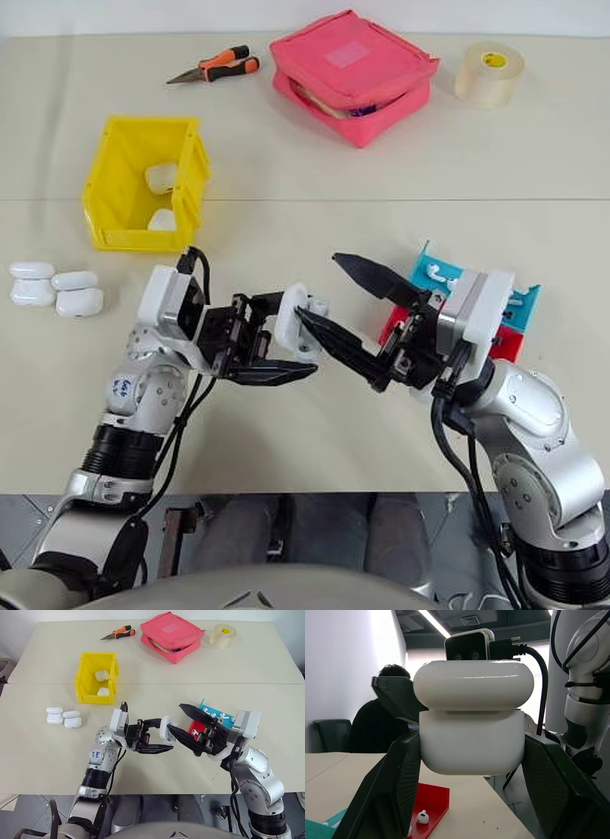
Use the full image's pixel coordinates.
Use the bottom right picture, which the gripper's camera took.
estimated depth of the case at (473,725) - 3.3 inches
the surface at (491,796) or the surface at (462,734) in front - the surface at (462,734)
nearer of the surface at (579,652) and the surface at (437,688) - the surface at (437,688)
the surface at (468,759) / the case at (473,725) distance - 0.6 inches
the surface at (506,673) distance from viewpoint - 2.9 inches
3D distance between the surface at (462,734) and the surface at (506,673) - 1.3 inches
the surface at (468,759) depth value - 3.3 inches
